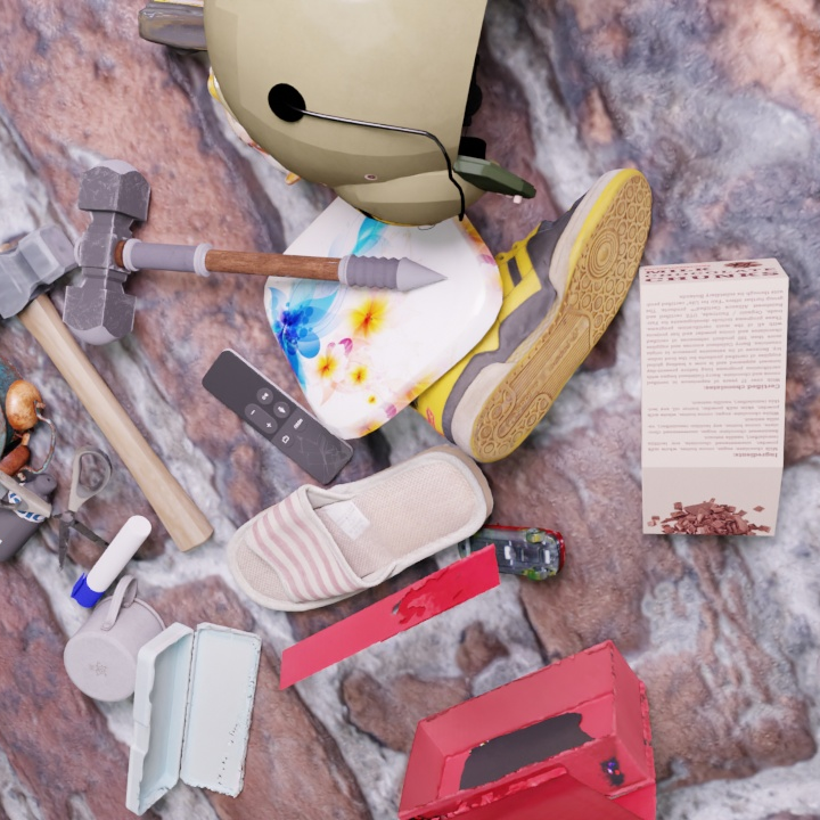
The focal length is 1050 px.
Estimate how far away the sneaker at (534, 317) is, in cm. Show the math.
Edges: (638, 170), (447, 439)
Actual size parallel to the image plane ≈ 25.0 cm
Size in pixels = sqrt((638 - 447)^2 + (439 - 170)^2) = 330 px
Depth = focal length * actual size / size in pixels = 1050 * 25.0 / 330 = 79.5 cm
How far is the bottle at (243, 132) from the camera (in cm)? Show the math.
Edges: (207, 79), (292, 184)
Actual size parallel to the image plane ≈ 10.5 cm
Size in pixels = sqrt((292 - 207)^2 + (184 - 79)^2) = 135 px
Depth = focal length * actual size / size in pixels = 1050 * 10.5 / 135 = 81.7 cm
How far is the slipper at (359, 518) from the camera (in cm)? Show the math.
Edges: (235, 582), (484, 475)
Actual size parallel to the image plane ≈ 23.6 cm
Size in pixels = sqrt((484 - 235)^2 + (582 - 475)^2) = 271 px
Depth = focal length * actual size / size in pixels = 1050 * 23.6 / 271 = 91.4 cm
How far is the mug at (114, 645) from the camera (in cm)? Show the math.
Edges: (148, 604), (81, 691)
Actual size parallel to the image plane ≈ 10.7 cm
Size in pixels = sqrt((148 - 81)^2 + (691 - 604)^2) = 110 px
Depth = focal length * actual size / size in pixels = 1050 * 10.7 / 110 = 102.1 cm
